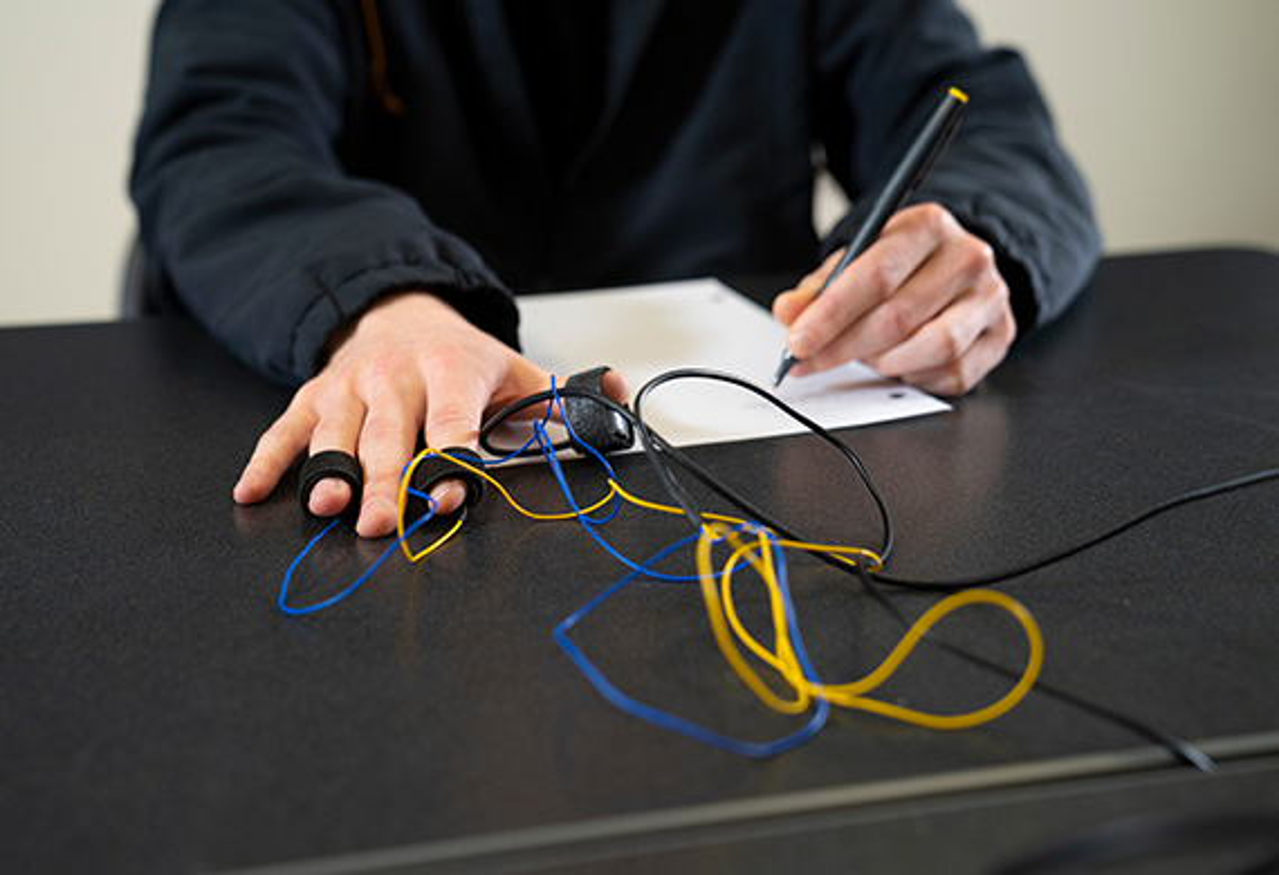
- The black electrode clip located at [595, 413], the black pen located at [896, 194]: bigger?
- The black pen
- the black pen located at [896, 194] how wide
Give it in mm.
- 11 mm
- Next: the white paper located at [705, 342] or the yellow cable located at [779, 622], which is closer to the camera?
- The yellow cable
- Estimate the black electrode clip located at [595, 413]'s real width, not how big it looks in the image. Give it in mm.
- 20 mm
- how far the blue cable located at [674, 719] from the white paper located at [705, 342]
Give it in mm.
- 314 mm
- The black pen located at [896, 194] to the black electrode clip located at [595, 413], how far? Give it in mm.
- 171 mm
